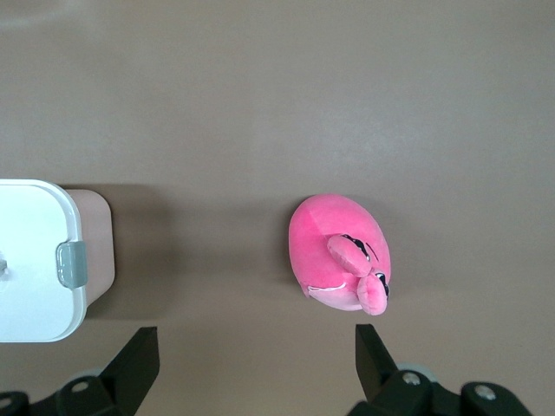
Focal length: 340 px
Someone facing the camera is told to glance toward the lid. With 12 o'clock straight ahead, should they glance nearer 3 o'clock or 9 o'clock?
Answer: 3 o'clock.
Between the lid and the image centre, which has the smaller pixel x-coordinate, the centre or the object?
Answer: The object.
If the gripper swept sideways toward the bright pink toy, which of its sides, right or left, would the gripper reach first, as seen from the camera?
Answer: Left.
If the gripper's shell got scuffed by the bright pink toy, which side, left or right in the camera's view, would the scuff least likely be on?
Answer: Left.
